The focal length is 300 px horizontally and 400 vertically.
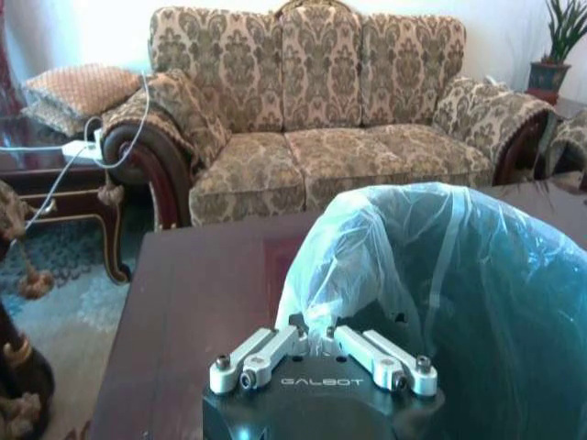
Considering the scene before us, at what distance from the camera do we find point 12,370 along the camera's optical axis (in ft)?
2.799

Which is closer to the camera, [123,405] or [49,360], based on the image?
[123,405]

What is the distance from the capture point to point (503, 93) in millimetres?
1726

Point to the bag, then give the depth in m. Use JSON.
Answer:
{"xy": [440, 276], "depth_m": 0.276}

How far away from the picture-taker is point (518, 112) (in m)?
1.601

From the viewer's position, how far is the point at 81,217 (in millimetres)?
1255

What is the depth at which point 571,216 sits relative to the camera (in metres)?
1.032

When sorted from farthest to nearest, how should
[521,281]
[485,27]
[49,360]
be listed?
[485,27]
[49,360]
[521,281]

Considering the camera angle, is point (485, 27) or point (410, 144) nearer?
point (410, 144)

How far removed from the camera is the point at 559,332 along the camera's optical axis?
237 mm

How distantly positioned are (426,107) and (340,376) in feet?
7.032

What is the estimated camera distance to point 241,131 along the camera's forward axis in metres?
1.782

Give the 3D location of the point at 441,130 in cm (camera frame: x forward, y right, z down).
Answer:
(198.0, 95.1, -46.0)

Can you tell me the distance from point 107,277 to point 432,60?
2.196m

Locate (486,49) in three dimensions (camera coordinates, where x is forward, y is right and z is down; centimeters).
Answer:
(240.9, 152.4, -105.2)

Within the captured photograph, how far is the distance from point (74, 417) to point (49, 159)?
803 mm

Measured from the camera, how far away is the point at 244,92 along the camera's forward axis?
1.745m

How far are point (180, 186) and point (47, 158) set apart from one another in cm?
58.0
